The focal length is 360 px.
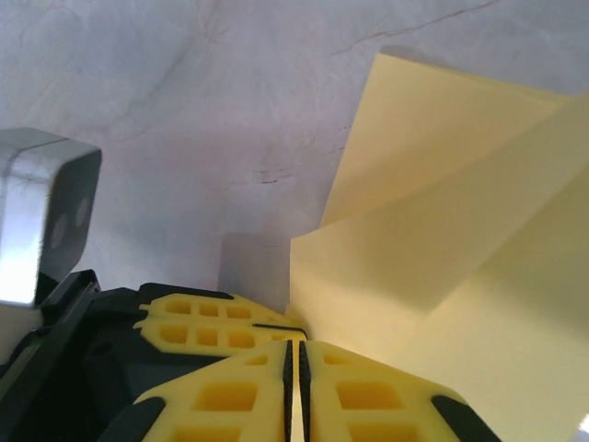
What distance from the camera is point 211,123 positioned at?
16.5 cm

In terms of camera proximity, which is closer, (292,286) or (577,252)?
(577,252)

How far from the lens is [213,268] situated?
0.182 metres

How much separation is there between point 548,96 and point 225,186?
122 millimetres

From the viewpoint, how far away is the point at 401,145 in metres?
0.114

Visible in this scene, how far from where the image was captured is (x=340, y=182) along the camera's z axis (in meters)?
0.129

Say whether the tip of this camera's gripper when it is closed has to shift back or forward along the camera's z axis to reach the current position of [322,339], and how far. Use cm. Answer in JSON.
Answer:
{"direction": "forward", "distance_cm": 5.4}

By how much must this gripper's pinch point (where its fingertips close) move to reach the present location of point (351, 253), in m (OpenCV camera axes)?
(0.021, -0.024, 0.039)

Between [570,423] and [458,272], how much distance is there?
4.9 cm

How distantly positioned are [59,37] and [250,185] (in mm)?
195

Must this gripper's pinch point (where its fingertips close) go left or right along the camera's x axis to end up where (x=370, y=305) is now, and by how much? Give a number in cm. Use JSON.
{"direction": "right", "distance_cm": 2.8}

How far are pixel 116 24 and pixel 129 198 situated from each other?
0.098 metres

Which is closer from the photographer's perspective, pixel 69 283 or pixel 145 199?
pixel 69 283

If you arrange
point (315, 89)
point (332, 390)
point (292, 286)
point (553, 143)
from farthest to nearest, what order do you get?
point (292, 286), point (315, 89), point (553, 143), point (332, 390)

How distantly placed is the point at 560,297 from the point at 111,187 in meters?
0.235

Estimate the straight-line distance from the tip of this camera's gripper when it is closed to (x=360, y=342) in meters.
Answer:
0.051

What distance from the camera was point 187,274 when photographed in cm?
19.7

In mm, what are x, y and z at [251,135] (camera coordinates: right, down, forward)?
(-16, -36, 151)

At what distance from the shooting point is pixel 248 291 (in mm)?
169

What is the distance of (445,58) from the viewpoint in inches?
4.00

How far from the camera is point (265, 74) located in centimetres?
14.1

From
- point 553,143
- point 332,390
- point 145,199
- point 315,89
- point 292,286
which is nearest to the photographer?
point 332,390

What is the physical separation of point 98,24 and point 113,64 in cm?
2.7

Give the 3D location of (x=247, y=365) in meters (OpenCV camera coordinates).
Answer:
(-0.009, 0.030, 0.076)

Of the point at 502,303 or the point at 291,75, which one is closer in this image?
the point at 502,303

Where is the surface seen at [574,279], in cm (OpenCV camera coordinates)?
(7.3, 1.5, 9.2)

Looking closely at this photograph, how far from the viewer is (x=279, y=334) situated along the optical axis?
0.453 ft
